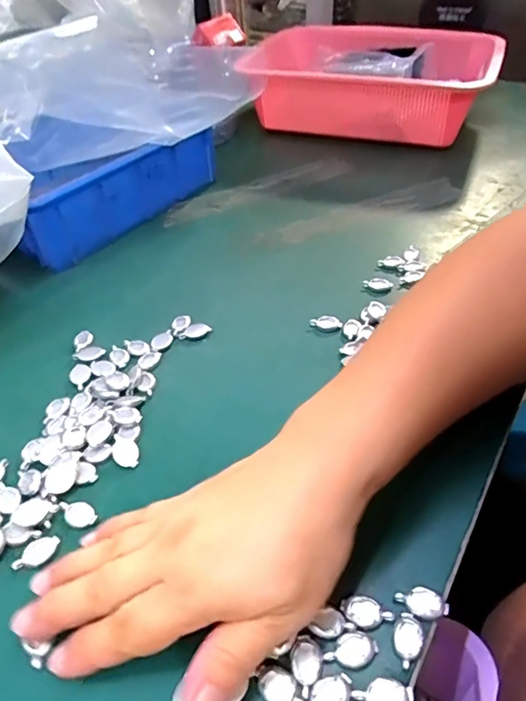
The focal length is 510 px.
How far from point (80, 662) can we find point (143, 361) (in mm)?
194

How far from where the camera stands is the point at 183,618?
20.2 centimetres

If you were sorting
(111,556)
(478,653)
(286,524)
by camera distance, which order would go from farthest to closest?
(478,653) > (111,556) > (286,524)

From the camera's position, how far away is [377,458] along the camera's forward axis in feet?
0.746

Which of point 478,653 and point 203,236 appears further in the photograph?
point 203,236

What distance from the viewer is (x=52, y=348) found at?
1.244 feet

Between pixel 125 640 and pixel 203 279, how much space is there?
0.955 ft

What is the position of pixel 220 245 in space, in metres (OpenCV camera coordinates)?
(-0.039, -0.097, 0.472)

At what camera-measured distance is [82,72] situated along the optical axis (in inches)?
23.26

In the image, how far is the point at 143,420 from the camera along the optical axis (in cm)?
32.4

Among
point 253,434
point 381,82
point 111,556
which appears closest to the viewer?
point 111,556

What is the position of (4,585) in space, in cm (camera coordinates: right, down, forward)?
(-12.8, 11.7, 25.4)

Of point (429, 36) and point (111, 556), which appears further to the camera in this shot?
point (429, 36)

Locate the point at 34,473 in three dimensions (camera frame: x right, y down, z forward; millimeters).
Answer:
(-132, 71, 295)

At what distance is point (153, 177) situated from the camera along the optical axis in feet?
1.629

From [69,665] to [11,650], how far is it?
1.46 inches

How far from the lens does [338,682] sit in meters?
0.216

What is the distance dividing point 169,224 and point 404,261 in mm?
228

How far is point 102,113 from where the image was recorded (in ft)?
1.970

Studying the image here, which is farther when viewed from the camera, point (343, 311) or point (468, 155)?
point (468, 155)

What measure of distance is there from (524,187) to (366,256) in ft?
0.735

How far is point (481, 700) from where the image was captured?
0.332 meters

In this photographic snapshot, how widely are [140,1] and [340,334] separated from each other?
516mm
